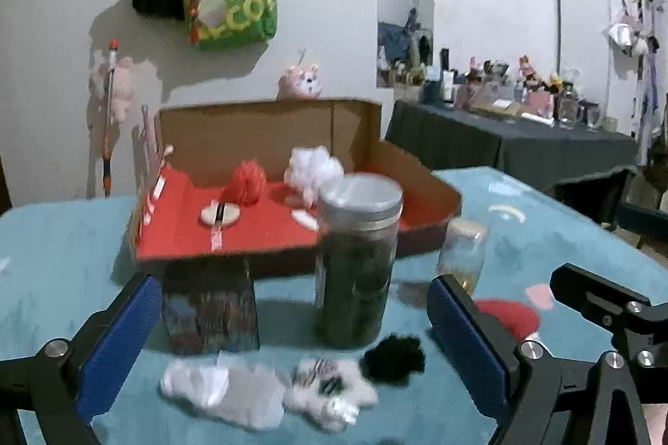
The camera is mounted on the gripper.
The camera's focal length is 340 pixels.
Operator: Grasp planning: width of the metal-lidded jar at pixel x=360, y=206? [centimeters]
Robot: approx. 5.2cm
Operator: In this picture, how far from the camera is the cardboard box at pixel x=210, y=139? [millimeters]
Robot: approx. 518mm
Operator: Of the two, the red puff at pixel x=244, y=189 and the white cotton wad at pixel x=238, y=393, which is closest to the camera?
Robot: the white cotton wad
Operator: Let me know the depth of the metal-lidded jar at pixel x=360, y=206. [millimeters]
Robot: approx. 197mm
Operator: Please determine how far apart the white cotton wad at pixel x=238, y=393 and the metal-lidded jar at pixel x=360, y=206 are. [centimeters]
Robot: approx. 14.3cm
